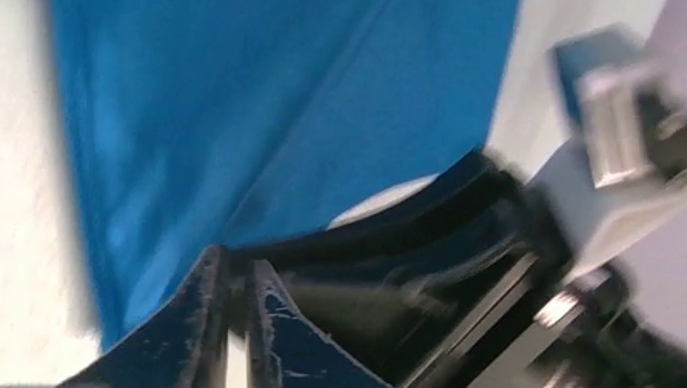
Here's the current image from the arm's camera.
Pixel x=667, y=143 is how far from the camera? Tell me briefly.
Looks like 20.4 centimetres.
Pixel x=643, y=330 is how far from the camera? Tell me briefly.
Looks like 25.8 centimetres.
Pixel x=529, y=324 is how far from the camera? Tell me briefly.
Looks like 22.1 centimetres.
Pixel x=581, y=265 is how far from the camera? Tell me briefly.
Looks like 21.6 centimetres.
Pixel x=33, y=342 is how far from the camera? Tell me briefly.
Looks like 21.4 centimetres.
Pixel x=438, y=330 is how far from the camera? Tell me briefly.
Looks like 22.5 centimetres.
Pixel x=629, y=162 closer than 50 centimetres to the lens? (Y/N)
Y
